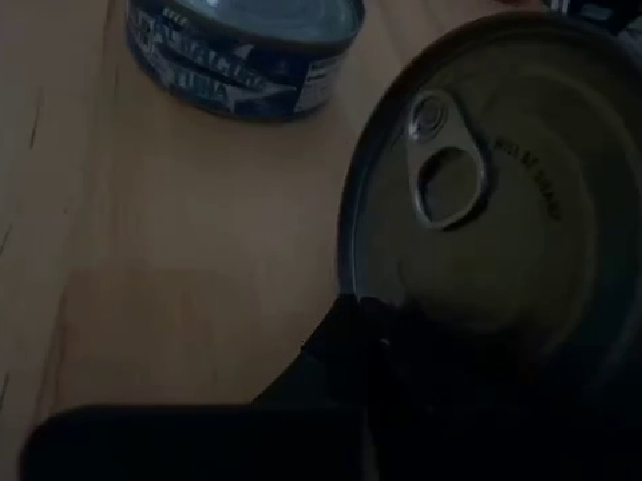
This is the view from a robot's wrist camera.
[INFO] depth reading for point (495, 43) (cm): 8
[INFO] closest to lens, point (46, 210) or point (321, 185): point (46, 210)
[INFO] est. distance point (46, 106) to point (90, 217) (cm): 4
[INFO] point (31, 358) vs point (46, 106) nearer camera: point (31, 358)
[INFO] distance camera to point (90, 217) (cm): 11
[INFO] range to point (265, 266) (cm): 12
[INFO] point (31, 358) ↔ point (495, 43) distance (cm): 11
